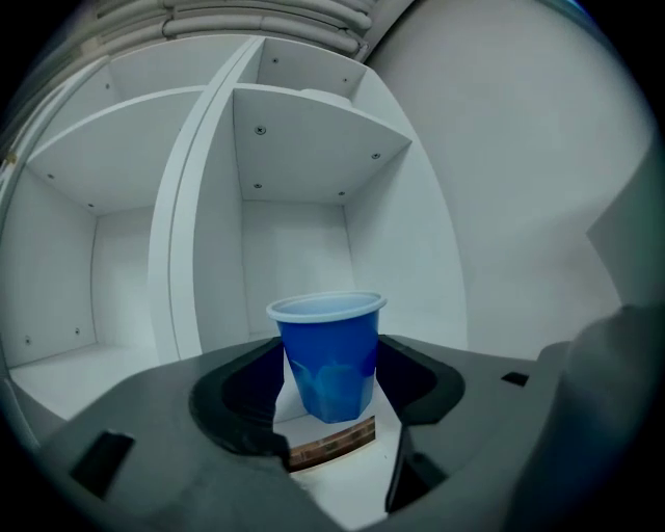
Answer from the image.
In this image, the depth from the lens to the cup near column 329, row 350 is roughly 6.9 cm.
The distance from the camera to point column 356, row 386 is 7.8 cm.
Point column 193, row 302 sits 7.0 cm from the camera.
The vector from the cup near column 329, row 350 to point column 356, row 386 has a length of 3.5 cm.
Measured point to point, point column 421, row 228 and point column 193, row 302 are 27.2 cm apart.
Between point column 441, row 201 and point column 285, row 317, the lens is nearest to point column 285, row 317.
